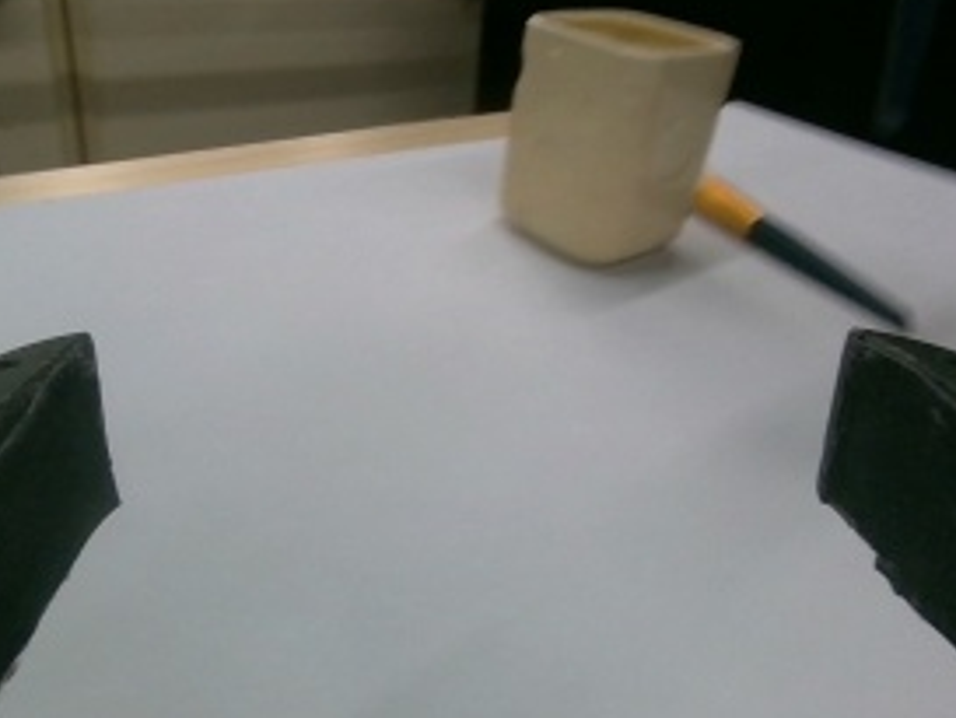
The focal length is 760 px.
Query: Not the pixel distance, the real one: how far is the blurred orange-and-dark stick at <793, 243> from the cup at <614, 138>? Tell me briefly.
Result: Approximately 0.136m.
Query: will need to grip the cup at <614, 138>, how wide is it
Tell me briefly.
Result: Around 0.098m across.
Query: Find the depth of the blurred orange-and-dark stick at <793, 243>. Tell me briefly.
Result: Roughly 0.407m.
